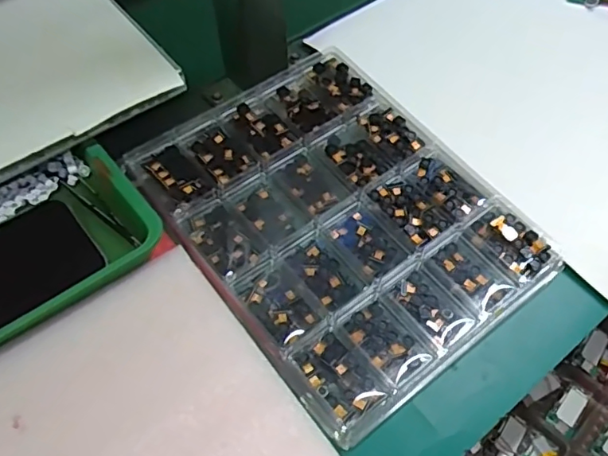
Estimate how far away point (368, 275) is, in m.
0.40
